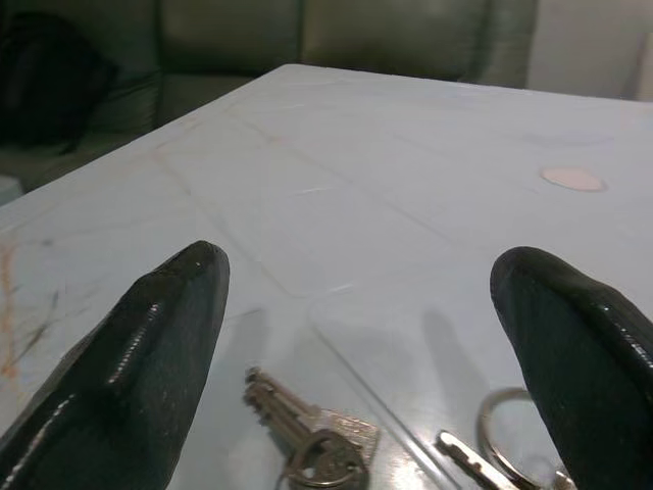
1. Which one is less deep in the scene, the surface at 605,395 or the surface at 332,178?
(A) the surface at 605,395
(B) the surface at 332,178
A
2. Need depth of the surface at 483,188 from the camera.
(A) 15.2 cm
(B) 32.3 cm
B
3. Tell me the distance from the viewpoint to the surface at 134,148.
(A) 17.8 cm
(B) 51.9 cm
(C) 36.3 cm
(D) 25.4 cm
C
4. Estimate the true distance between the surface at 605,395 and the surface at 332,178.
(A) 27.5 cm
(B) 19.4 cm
A
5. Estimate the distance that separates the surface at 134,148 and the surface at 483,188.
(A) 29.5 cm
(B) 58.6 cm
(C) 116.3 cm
A
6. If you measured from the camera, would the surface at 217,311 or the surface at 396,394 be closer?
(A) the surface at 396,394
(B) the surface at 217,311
B
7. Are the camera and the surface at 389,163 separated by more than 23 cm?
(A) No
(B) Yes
B
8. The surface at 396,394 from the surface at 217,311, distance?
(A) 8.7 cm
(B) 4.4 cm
A
